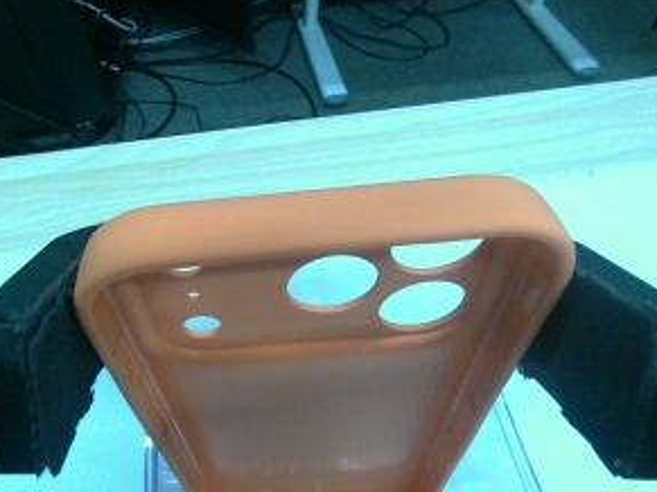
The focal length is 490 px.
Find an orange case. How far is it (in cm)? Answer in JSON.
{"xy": [294, 396], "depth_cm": 10.1}
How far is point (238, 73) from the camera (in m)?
1.470
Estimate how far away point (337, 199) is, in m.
0.065
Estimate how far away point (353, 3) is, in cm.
165.3
